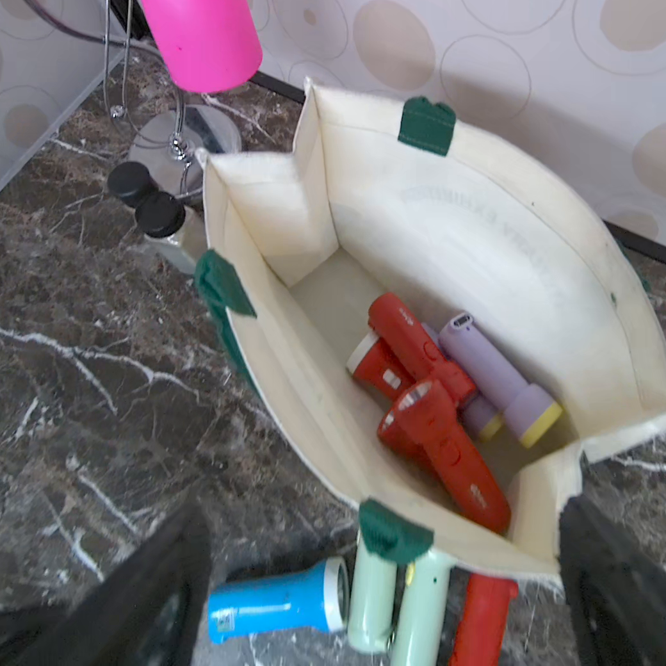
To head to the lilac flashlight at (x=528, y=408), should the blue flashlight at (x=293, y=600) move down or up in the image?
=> up
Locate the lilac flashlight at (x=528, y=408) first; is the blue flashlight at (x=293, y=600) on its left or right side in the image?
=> left
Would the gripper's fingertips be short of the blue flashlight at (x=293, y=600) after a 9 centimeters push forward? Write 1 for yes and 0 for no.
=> 1
